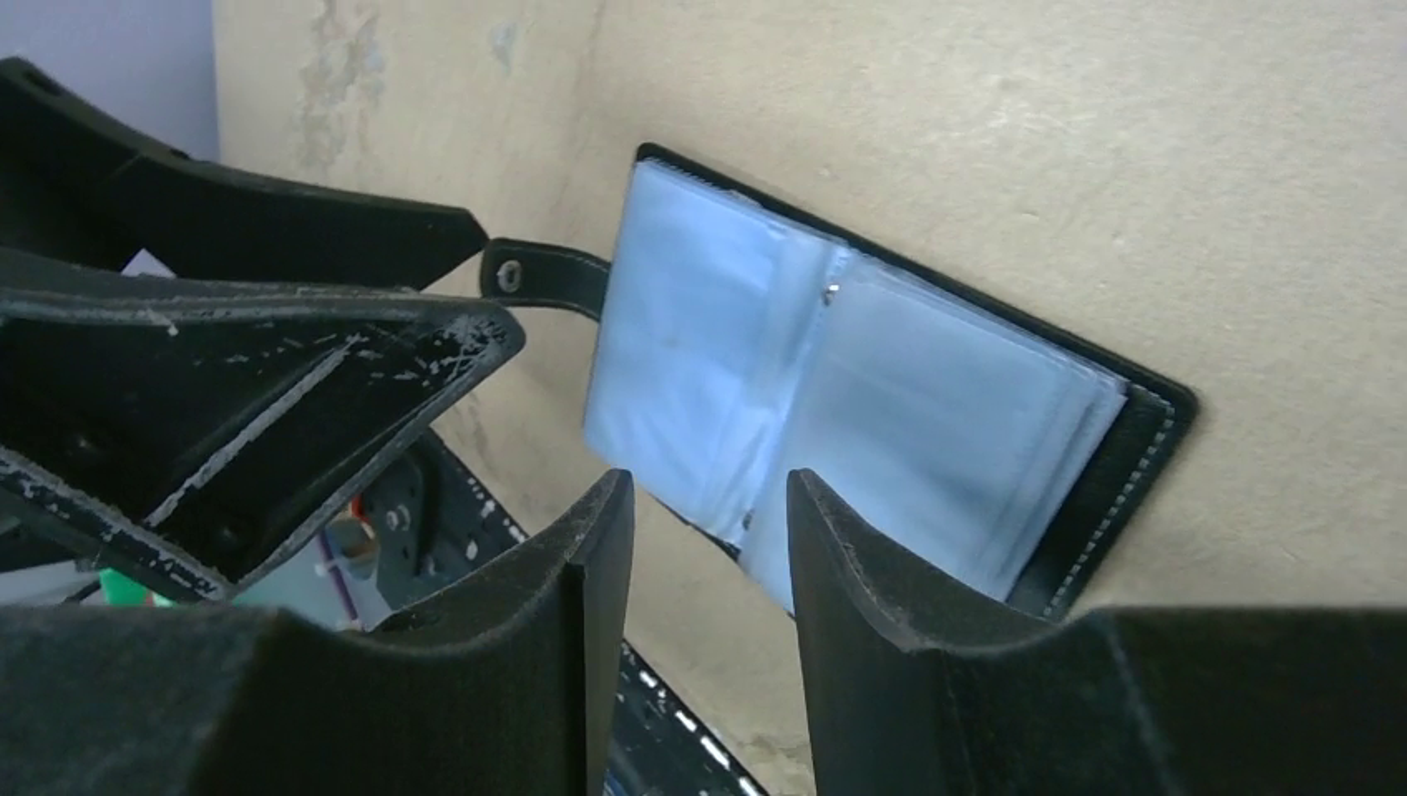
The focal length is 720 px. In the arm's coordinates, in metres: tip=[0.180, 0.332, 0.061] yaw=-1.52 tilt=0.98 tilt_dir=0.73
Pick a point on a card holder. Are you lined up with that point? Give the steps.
Card holder: pixel (798, 355)
Where the gripper would land, going straight down: (825, 447)
Gap right in the picture ≈ -0.009 m
Gap up in the picture ≈ 0.021 m
Picture right, in the arm's axes = (cos(yaw), sin(yaw)) = (cos(-1.52), sin(-1.52)) = (0.051, -0.999)
Picture up, in the arm's axes = (-sin(yaw), cos(yaw)) = (0.999, 0.051)
Move = gap right * picture right + gap up * picture up = -0.009 * (0.051, -0.999) + 0.021 * (0.999, 0.051) = (0.021, 0.010) m
Target = tip + move = (0.180, 0.332) + (0.021, 0.010) = (0.201, 0.342) m
Distance to move = sqrt(0.021^2 + 0.010^2) = 0.023 m
Lined up (within 0.02 m)? 0.023 >= 0.02, so no
